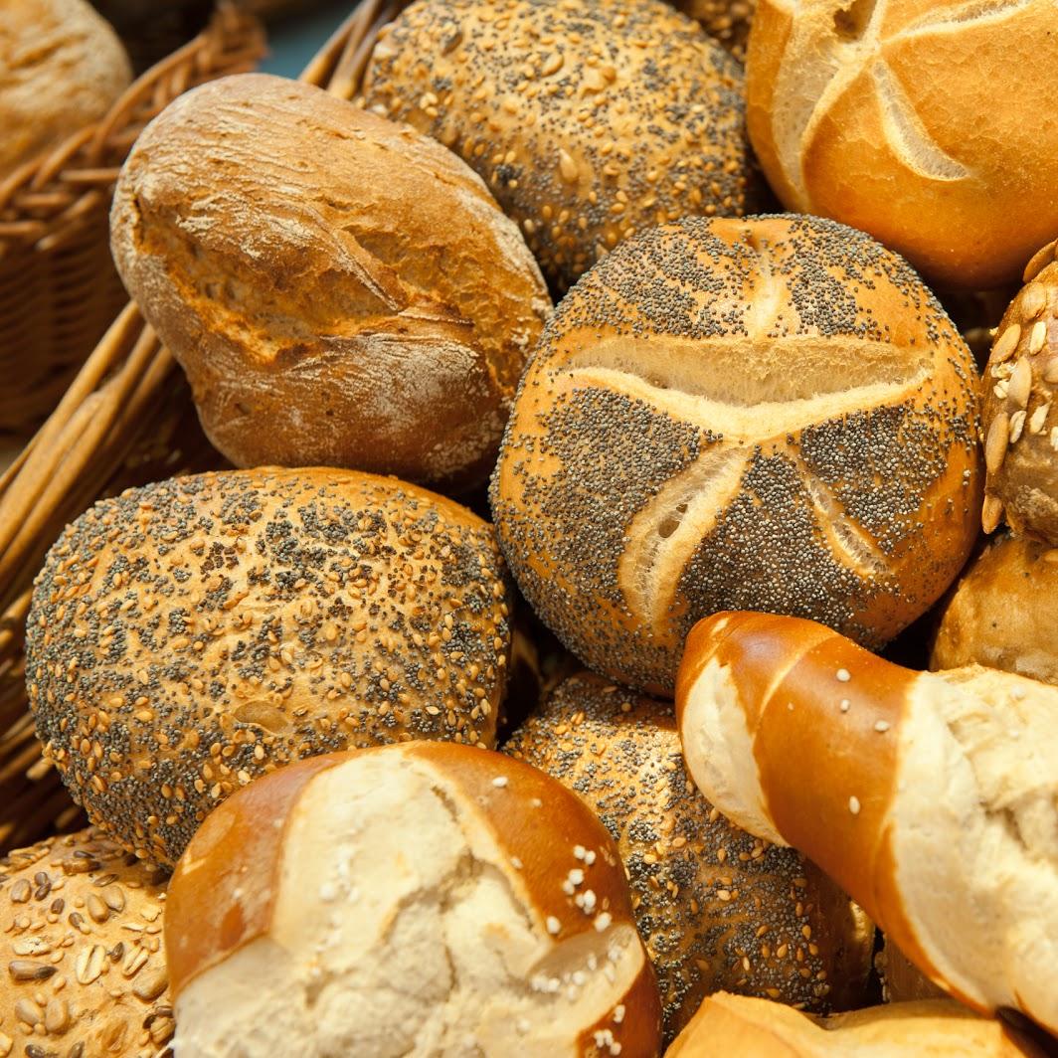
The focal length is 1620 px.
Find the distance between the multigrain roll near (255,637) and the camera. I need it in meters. Around 0.320 m.
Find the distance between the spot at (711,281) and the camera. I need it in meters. Around 0.325 m.
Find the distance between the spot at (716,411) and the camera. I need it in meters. Around 0.317 m.
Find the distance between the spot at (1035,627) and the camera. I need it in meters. Around 0.313 m.
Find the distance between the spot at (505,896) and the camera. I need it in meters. Around 0.284 m.
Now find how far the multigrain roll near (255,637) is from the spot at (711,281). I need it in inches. 4.5 in
